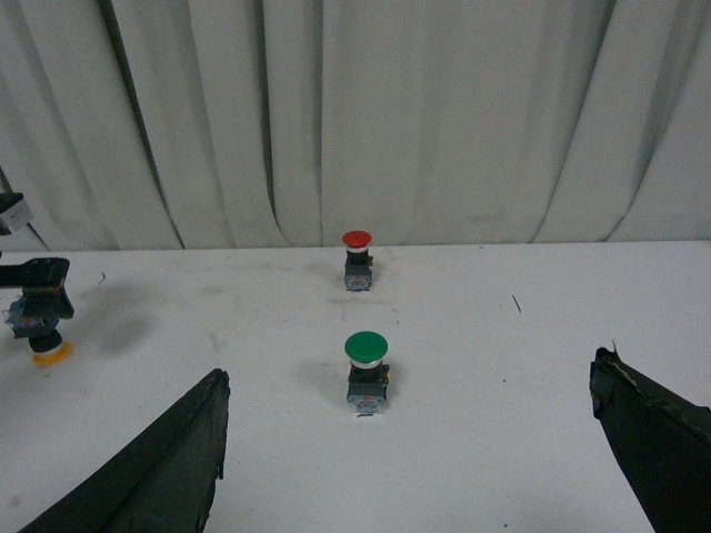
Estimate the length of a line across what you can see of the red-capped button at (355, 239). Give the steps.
Physical size ≈ 3.7 cm
Edge pixels: (342, 239), (371, 239)
Apparent size = 371 - 342 = 29 px
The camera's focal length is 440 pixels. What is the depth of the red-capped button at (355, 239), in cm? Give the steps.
Distance = focal length × physical size / apparent size = 440 × 3.7 / 29 = 56.1 cm
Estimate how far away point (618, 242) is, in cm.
68.9
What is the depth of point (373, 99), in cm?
56.0
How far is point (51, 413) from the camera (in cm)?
43.2
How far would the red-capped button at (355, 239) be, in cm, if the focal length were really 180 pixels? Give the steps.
Distance = focal length × physical size / apparent size = 180 × 3.7 / 29 = 23.0 cm
